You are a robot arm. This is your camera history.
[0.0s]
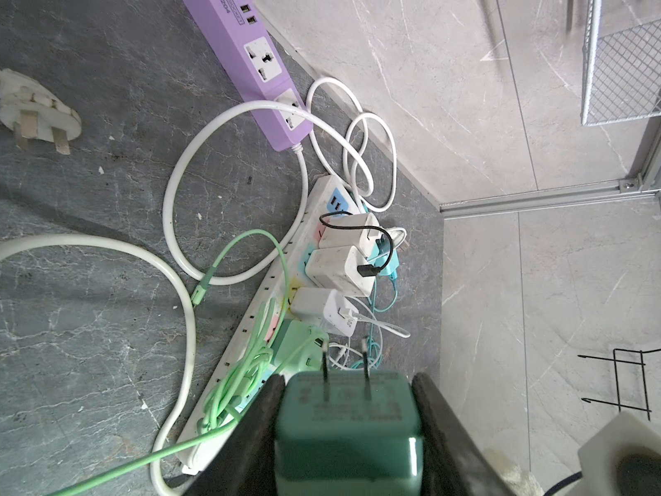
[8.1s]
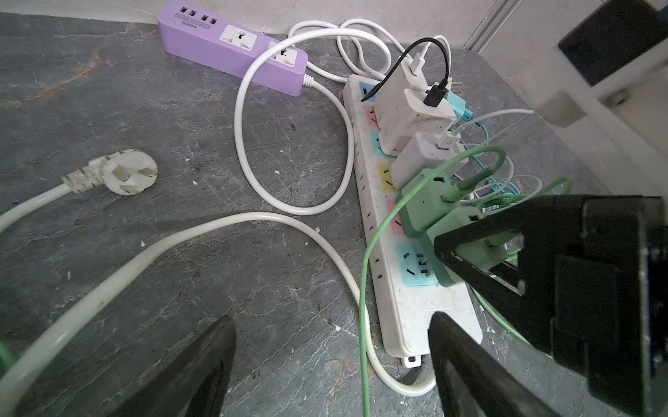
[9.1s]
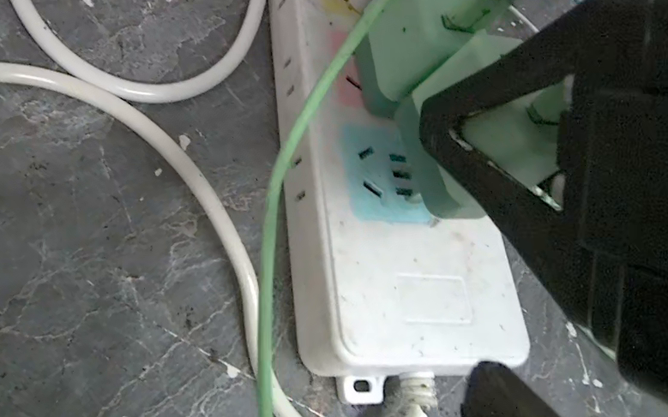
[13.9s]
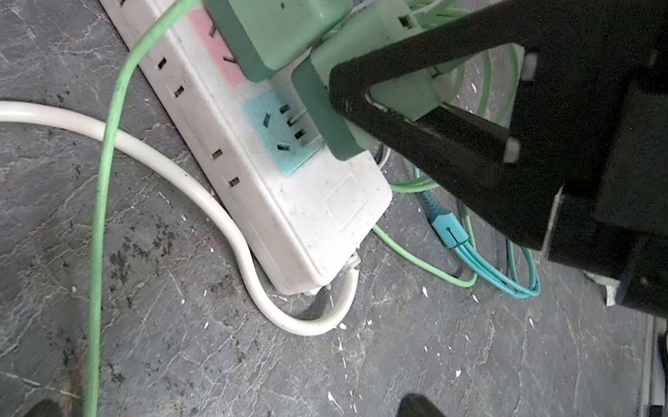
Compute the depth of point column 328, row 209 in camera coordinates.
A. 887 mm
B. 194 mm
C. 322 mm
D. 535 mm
B.
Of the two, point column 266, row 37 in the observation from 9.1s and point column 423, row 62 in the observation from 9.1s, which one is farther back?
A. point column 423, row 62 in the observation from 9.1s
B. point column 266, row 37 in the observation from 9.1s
B.
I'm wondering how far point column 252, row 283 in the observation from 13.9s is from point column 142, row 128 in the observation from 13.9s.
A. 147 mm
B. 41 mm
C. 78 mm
C.
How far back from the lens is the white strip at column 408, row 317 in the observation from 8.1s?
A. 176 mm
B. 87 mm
A.
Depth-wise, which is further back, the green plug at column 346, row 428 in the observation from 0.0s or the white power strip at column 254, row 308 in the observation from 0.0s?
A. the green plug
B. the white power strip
B.
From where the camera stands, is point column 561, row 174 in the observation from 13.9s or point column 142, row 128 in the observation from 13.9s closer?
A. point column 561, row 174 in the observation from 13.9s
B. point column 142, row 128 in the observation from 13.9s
A.
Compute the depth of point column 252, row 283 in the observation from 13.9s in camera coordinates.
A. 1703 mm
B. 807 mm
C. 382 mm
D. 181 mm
D.
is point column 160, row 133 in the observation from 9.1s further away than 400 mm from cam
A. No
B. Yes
A.
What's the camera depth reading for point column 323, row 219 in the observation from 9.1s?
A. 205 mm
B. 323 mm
A.
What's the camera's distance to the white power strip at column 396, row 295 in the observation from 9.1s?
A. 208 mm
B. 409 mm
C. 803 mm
A.
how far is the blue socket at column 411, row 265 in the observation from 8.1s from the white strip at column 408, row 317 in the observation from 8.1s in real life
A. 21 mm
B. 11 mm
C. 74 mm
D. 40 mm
D.
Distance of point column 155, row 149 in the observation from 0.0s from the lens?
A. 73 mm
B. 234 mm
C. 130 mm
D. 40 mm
B.
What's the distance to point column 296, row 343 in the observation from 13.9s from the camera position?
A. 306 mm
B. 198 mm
B.
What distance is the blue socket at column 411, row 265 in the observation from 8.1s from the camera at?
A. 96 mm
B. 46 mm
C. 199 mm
C.
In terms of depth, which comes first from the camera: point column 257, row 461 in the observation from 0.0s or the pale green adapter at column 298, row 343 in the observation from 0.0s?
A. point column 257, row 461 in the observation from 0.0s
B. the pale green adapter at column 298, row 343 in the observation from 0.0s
A.
